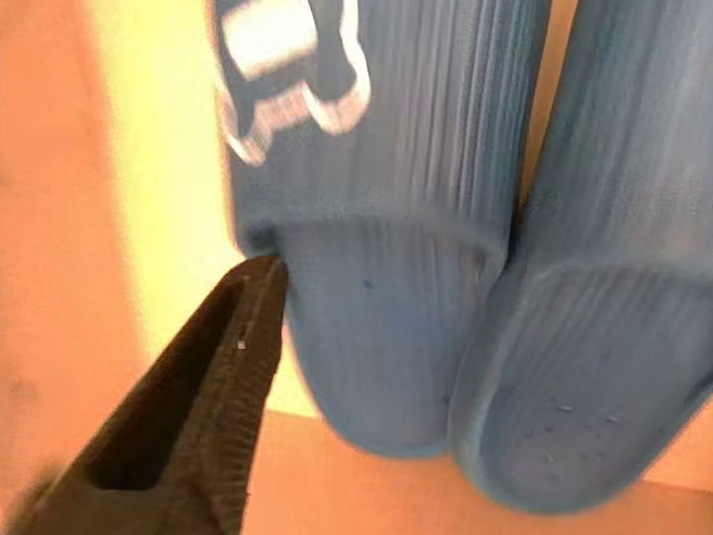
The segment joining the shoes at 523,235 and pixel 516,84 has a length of 5.2 centimeters.
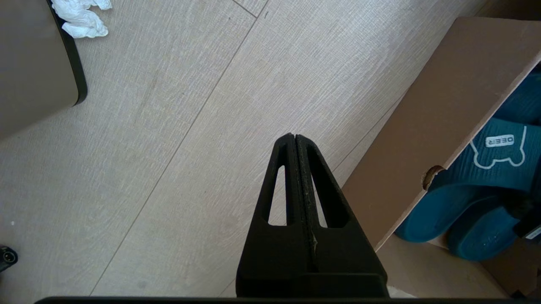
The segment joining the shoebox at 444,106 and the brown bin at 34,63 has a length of 41.3 centimeters.
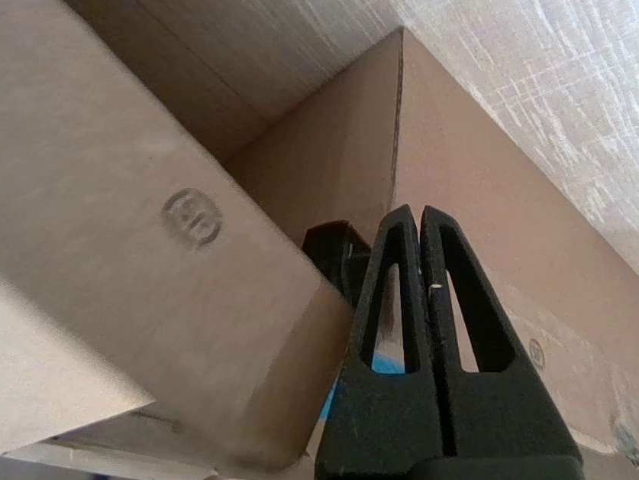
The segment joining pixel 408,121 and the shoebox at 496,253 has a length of 5.9 centimeters.
